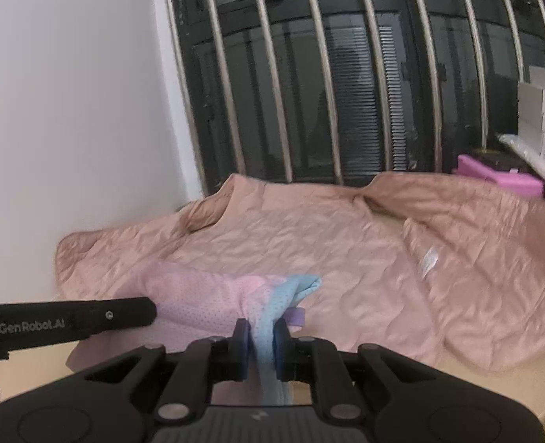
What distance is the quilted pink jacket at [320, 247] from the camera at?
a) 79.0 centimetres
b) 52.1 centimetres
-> b)
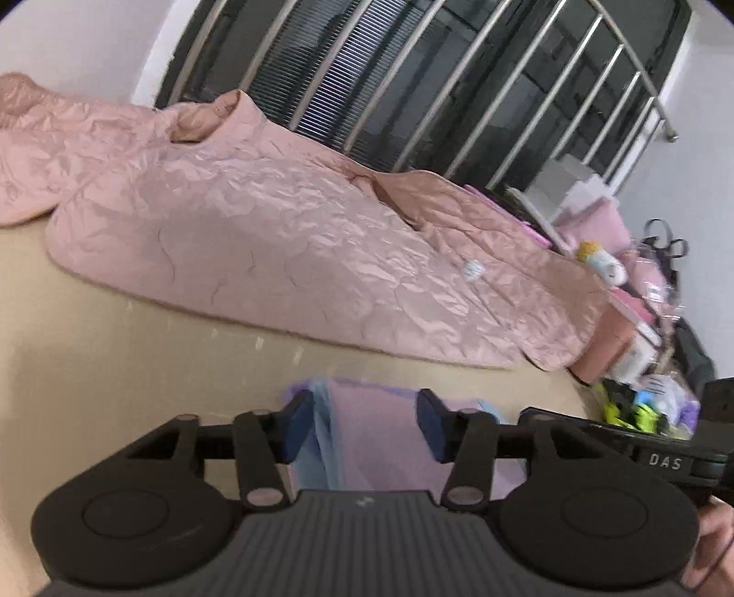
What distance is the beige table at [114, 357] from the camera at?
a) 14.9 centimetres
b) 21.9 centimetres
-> a)
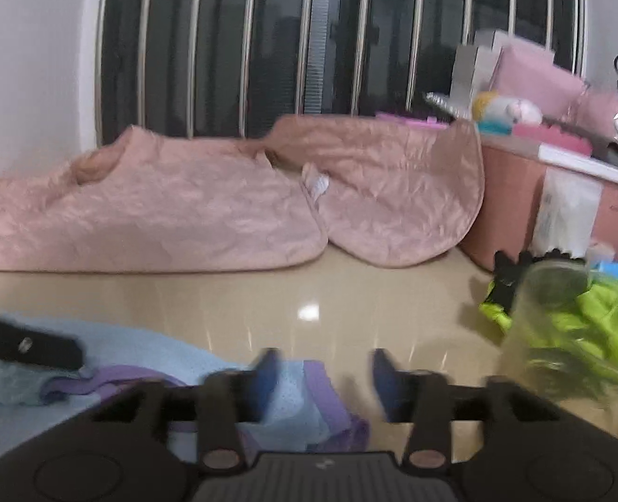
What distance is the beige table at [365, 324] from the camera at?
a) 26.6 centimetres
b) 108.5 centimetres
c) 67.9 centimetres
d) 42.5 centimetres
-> a)
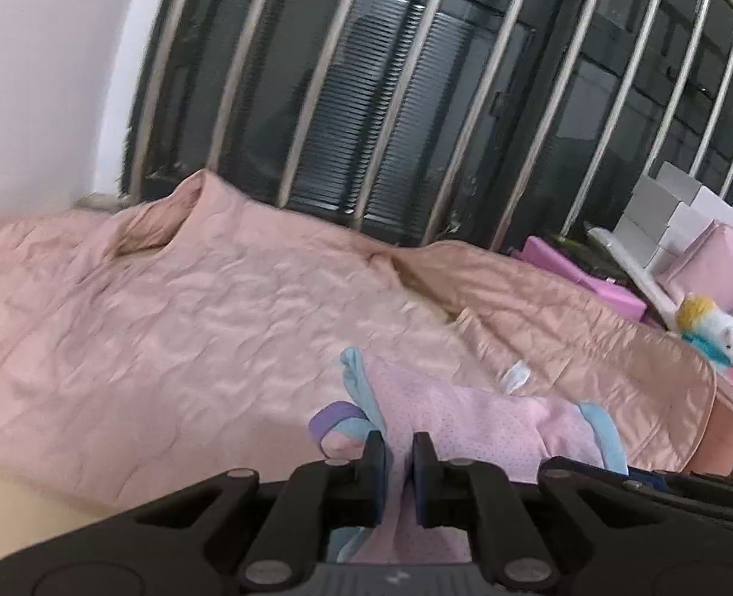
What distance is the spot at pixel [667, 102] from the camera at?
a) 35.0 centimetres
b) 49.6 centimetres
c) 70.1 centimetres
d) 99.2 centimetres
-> c)
